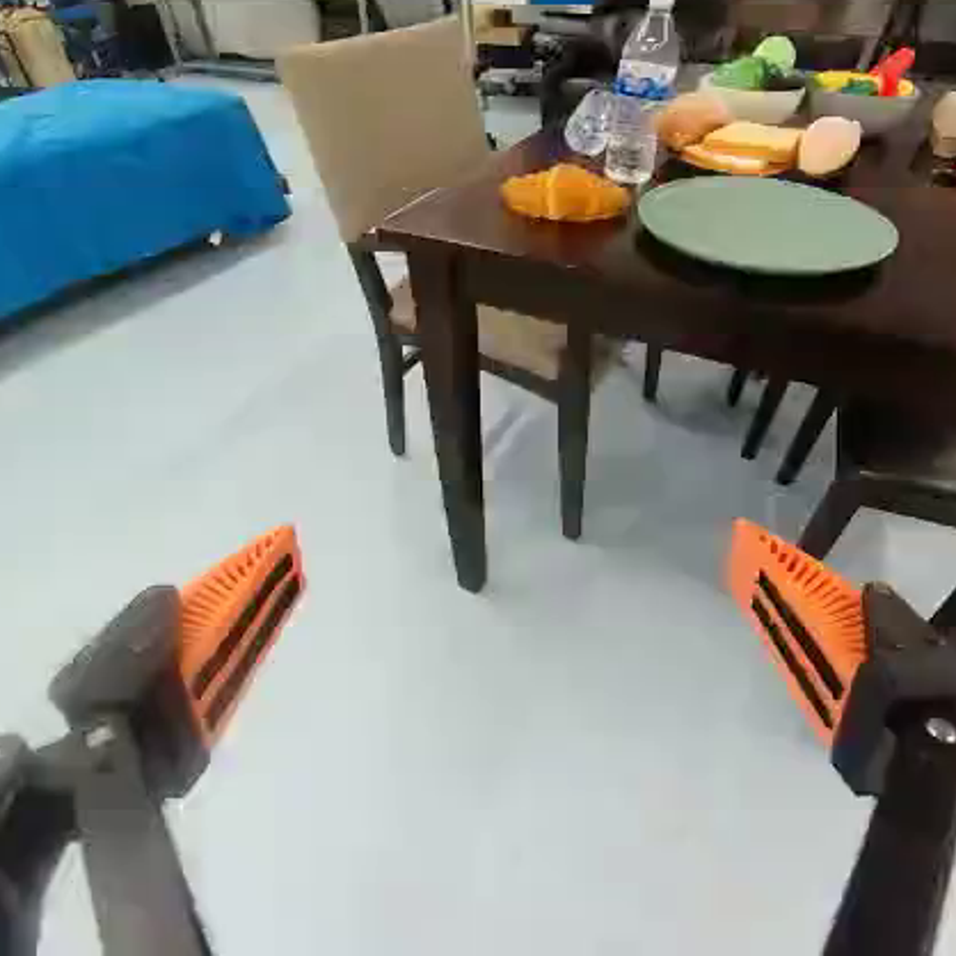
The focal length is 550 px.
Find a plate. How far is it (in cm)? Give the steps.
Position in the image: (767, 227)
Edge pixels: (638, 213), (897, 238)
Apparent size = √((897 - 638)² + (238 - 213)²) = 260 px
Physical size ≈ 25.2 cm
Depth = focal length × physical size / apparent size = 550 × 25.2 / 260 = 53.3 cm
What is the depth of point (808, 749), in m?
0.84
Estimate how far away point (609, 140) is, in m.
0.68
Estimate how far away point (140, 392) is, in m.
1.52
